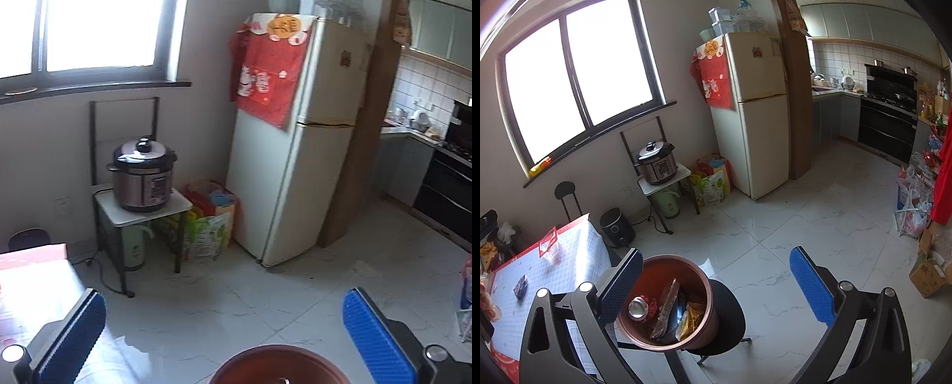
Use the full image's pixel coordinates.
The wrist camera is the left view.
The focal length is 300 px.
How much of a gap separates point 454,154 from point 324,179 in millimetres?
1793

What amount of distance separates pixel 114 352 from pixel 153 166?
87.9 cm

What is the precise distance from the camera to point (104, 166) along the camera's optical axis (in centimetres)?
141.9

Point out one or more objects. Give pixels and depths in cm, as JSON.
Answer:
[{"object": "wood-framed doorway", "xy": [379, 77], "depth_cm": 150.4}]

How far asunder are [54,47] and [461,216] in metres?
3.46

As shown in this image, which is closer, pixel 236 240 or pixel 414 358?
pixel 414 358

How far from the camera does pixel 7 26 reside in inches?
34.74

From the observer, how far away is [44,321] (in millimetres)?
383

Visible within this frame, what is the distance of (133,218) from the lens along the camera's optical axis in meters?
1.21

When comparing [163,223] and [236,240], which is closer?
[163,223]

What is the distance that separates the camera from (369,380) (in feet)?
3.55

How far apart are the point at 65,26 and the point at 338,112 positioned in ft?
4.72

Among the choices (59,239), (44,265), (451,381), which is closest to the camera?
(451,381)

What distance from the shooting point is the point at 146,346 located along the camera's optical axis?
43.86 inches

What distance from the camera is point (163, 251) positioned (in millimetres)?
1695

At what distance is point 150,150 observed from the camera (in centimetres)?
121.3

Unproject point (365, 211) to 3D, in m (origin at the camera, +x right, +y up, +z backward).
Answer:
(1.225, -0.167, -2.632)

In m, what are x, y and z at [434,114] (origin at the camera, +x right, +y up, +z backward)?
(2.298, 0.922, -2.802)
